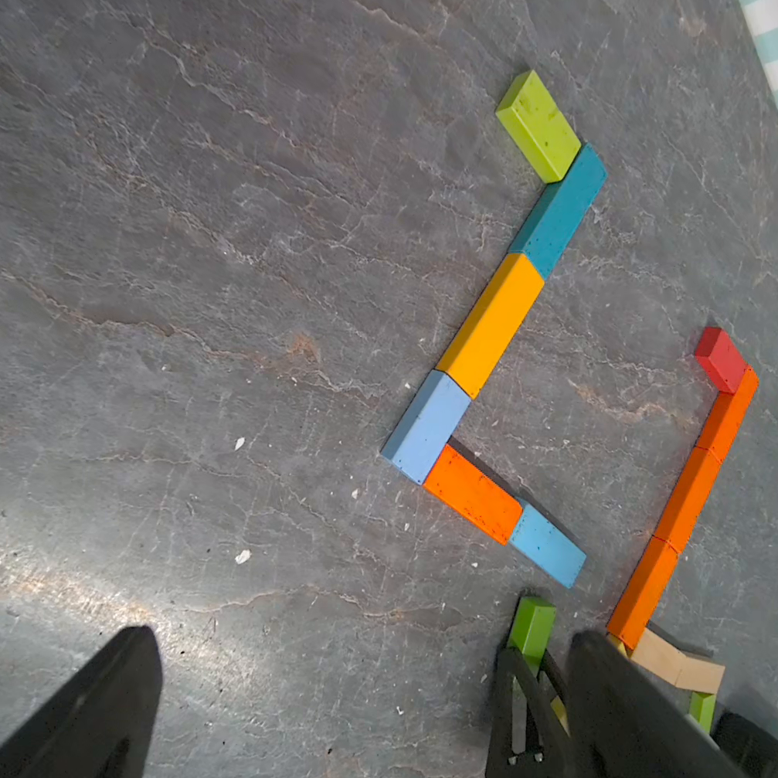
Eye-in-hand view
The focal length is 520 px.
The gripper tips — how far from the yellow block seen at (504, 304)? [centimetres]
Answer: 26.7 centimetres.
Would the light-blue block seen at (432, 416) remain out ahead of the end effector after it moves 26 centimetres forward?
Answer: No.
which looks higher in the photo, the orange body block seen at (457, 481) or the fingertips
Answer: The orange body block seen at (457, 481).
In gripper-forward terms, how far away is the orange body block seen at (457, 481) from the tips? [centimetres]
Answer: 20.2 centimetres.
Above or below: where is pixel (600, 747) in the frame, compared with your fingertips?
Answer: Below.
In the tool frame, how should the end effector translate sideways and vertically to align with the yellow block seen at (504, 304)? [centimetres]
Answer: 9.3 centimetres to the right, 2.8 centimetres down.
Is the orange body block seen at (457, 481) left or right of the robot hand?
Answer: Right.
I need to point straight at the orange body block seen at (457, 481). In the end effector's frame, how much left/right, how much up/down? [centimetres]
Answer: 6.4 centimetres to the right, 12.3 centimetres down.
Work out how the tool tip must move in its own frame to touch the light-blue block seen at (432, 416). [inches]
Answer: 1.8 inches to the right, 3.1 inches down, 8.0 inches forward.
